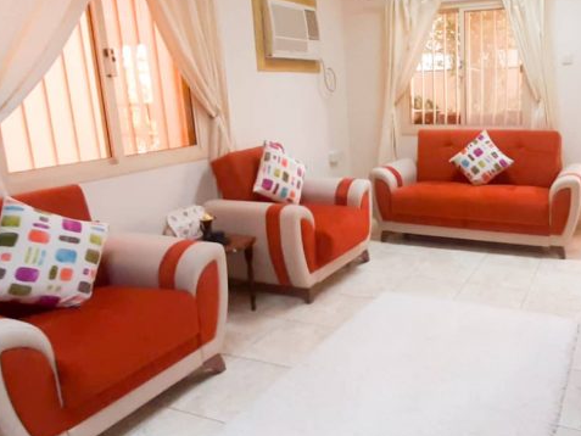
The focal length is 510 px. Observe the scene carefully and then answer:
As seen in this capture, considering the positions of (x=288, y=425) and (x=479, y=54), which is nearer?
(x=288, y=425)

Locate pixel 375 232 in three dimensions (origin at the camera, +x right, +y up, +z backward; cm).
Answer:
(79, -13, -455)

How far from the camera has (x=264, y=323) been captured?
9.95ft

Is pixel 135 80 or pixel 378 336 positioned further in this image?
pixel 135 80

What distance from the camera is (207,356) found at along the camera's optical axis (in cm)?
250

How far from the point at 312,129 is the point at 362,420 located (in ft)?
9.85

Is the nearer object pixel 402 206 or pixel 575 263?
pixel 575 263

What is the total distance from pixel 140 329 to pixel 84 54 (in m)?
1.63

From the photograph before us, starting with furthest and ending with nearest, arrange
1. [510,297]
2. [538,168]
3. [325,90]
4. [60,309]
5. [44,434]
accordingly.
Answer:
[325,90] → [538,168] → [510,297] → [60,309] → [44,434]

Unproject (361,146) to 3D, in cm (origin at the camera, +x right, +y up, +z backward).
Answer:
(73, 71, -504)

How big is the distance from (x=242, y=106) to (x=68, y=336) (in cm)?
217

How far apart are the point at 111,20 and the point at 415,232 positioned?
2.51 metres

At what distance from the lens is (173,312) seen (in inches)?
89.4

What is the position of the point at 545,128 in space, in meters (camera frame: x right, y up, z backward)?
(2.14, 0.76, -3.92)

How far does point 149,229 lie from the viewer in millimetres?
3319

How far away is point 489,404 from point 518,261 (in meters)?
1.81

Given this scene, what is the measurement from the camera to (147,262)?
8.16 ft

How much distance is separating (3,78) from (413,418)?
225 centimetres

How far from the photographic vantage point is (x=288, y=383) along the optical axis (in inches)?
93.4

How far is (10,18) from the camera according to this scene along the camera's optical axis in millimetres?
2530

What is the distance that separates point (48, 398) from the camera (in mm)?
1890

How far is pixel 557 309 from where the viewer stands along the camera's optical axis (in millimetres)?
2685

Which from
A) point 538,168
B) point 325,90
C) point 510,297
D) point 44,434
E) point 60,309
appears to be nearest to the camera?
point 44,434
